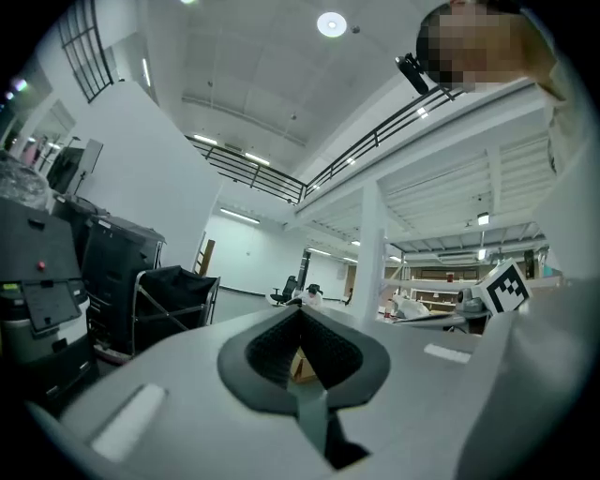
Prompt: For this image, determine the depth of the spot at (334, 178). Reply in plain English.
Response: Depth: 2.4 m.

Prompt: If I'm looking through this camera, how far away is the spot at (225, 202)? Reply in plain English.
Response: About 3.8 m.

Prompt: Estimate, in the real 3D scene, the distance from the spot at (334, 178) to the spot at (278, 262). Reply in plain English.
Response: I get 3.2 m.

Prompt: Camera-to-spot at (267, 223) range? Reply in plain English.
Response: 4.7 m.

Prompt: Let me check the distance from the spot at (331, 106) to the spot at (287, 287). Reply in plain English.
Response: I'd say 5.7 m.

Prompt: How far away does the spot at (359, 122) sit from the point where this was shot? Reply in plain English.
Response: Close to 3.1 m.

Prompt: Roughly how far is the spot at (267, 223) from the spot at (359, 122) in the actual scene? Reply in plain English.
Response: Best guess: 4.1 m.

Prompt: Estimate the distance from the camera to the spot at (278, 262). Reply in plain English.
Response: Maybe 4.7 m.

